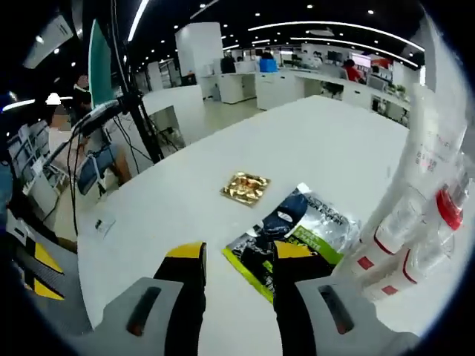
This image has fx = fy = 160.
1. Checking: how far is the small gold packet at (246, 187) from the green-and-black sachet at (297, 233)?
Approximately 11.3 cm.
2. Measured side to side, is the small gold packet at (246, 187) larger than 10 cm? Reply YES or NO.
NO.
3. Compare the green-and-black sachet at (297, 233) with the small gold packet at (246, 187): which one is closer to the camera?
The green-and-black sachet.
